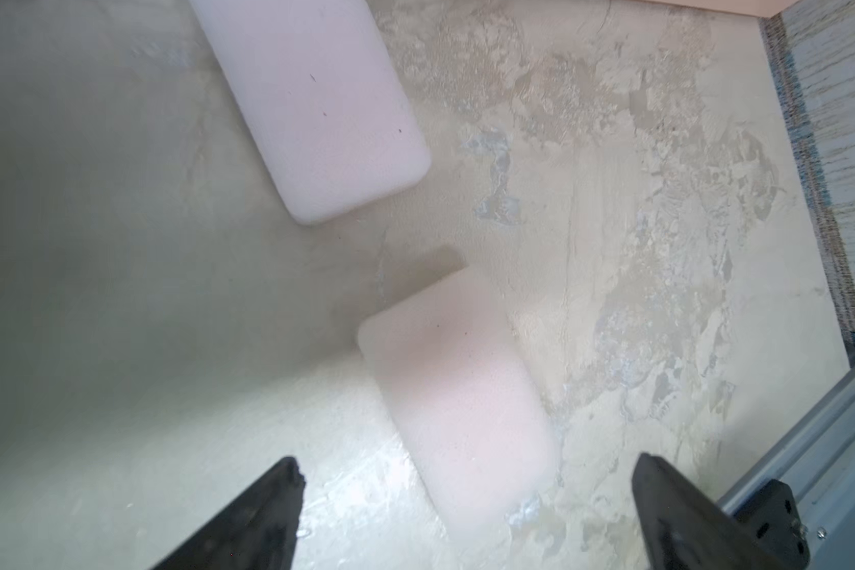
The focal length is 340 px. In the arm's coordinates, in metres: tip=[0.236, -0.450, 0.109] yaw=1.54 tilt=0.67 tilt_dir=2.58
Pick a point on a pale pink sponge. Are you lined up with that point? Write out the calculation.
Pale pink sponge: pixel (461, 402)
Going straight down, the gripper lands at: (418, 413)
Offset right in the picture ≈ 0.020 m
Offset up in the picture ≈ 0.004 m
Picture right, in the arm's axes = (cos(yaw), sin(yaw)) = (cos(1.54), sin(1.54)) = (0.031, 1.000)
Picture up, in the arm's axes = (-sin(yaw), cos(yaw)) = (-1.000, 0.031)
Move = offset right · picture right + offset up · picture up = 0.020 · (0.031, 1.000) + 0.004 · (-1.000, 0.031) = (-0.003, 0.020) m
Goal = tip + move = (0.236, -0.450) + (-0.003, 0.020) = (0.233, -0.430) m
Distance to move = √((-0.003)² + 0.020²) = 0.02022 m
Lined up (within 0.02 m)? 0.02022 ≥ 0.02, so no
